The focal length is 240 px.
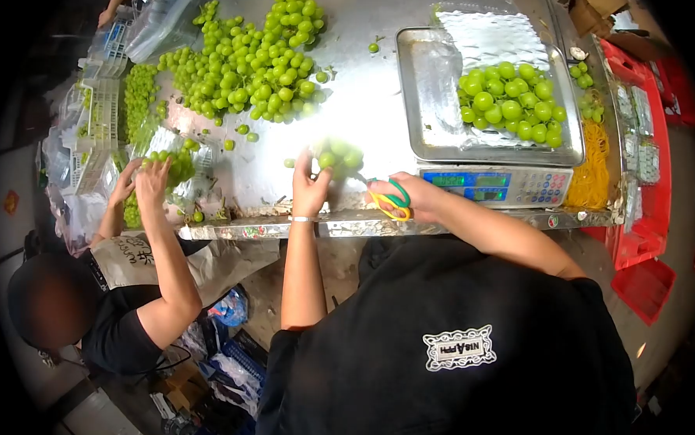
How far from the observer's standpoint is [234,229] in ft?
1.579

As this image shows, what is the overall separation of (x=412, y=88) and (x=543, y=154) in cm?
23.3

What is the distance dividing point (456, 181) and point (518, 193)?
13.0 centimetres

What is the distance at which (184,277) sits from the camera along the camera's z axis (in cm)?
35.9

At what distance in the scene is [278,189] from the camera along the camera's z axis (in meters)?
0.518

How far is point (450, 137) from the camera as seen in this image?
32.4 centimetres

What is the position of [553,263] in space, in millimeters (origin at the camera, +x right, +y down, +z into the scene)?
(272, 59, 225)

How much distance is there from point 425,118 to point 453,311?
277 mm

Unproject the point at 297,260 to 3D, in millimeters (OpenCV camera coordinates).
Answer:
(-80, 68, 371)

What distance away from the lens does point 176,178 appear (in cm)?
44.0

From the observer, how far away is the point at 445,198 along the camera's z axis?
0.969 feet

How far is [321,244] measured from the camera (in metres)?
1.480

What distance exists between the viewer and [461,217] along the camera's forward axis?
0.288 meters

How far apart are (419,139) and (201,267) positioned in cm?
60.9

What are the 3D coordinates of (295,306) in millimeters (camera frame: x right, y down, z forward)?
(-82, 139, 351)

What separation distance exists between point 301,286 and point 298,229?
90 millimetres

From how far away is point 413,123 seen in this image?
328mm
